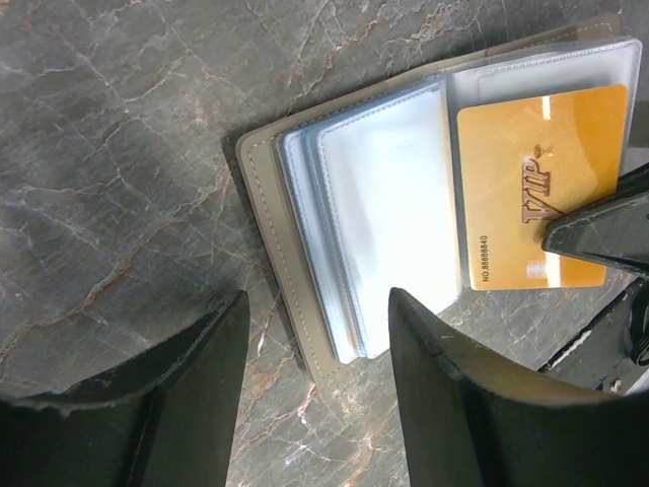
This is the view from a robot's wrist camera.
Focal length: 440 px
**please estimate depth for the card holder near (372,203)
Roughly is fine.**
About 0.15 m from the camera.

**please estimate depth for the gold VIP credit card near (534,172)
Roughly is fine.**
About 0.16 m from the camera.

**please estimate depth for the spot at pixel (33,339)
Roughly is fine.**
About 0.12 m from the camera.

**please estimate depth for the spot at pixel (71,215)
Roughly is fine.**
About 0.12 m from the camera.

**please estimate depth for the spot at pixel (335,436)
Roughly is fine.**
About 0.20 m from the camera.

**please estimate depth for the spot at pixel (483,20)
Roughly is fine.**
About 0.17 m from the camera.

